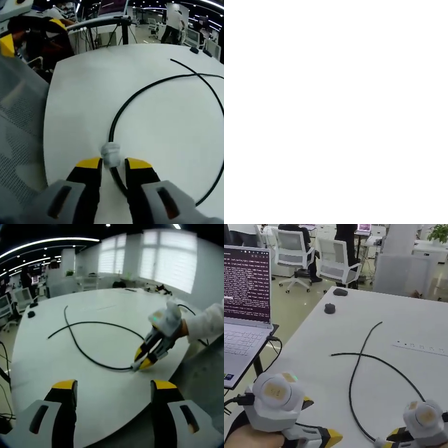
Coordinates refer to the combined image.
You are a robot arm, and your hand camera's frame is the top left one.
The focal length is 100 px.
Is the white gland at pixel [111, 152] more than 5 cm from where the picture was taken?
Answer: yes
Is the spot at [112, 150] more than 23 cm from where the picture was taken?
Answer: no
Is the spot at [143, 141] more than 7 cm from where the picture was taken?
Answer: yes
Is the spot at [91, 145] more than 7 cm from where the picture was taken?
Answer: yes
